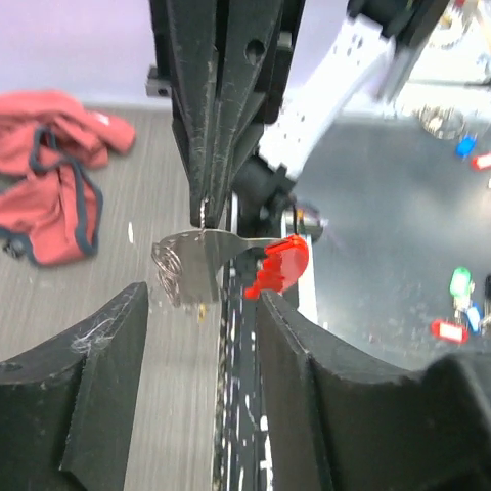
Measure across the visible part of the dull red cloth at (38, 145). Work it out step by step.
True size ≈ 26.8 cm
Endpoints: (7, 239), (57, 91)
Size in pixels = √((57 - 7)² + (239 - 91)²) = 156 px
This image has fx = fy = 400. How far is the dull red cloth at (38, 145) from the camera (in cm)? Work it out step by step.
Distance from the camera = focal length × true size / size in pixels = 400 × 26.8 / 156 = 68.7 cm
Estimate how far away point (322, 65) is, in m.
0.484
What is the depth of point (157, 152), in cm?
72.0
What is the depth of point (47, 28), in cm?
70.4
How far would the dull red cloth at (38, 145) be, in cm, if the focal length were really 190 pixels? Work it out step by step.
Distance from the camera = focal length × true size / size in pixels = 190 × 26.8 / 156 = 32.6 cm
